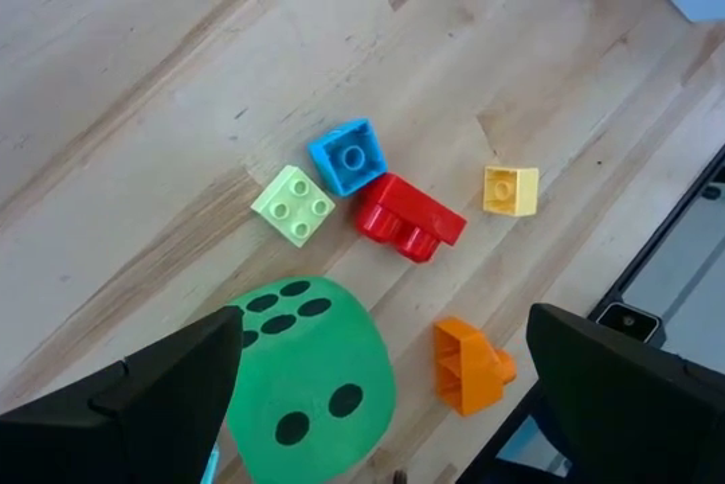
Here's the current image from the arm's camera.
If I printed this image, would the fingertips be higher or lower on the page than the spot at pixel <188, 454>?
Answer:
Higher.
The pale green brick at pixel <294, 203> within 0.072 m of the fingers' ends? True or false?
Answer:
False.
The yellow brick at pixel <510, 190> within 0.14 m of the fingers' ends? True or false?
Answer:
False.
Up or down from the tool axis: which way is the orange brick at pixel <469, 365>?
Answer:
Down.
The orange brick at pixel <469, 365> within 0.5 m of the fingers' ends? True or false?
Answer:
True.
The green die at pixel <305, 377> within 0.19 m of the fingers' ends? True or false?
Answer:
True.
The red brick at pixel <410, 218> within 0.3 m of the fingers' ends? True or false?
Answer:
True.
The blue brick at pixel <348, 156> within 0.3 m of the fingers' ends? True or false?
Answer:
True.
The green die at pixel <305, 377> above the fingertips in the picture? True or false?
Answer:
False.
